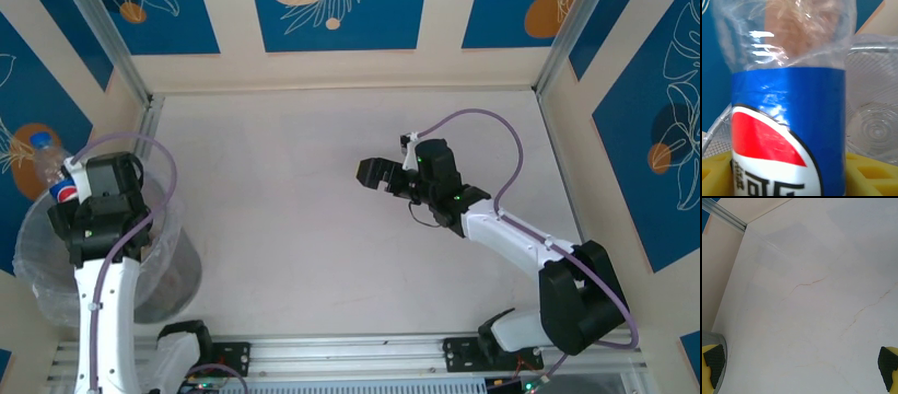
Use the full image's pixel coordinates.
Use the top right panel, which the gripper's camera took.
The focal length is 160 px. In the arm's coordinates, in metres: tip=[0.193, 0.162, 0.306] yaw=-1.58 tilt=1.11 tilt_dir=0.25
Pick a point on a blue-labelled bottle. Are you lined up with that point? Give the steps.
Blue-labelled bottle: pixel (788, 102)
Where the gripper would land if lowered straight down: (784, 157)
Offset right in the image ~ 0.025 m
Offset up in the image ~ 0.006 m
Image right, in the arm's axes = (cos(yaw), sin(yaw)) = (cos(-1.58), sin(-1.58)) = (-0.009, -1.000)
Image up, in the arm's axes = (-sin(yaw), cos(yaw)) = (1.000, -0.009)
Move = offset right * image right + offset up * image up = 0.025 * (-0.009, -1.000) + 0.006 * (1.000, -0.009) = (0.006, -0.025) m
Target = tip + move = (0.193, 0.162) + (0.006, -0.025) = (0.199, 0.137) m
Length of the move = sqrt(0.006**2 + (-0.025)**2) = 0.026 m
Lined up (within 0.02 m)? 0.026 >= 0.02, so no
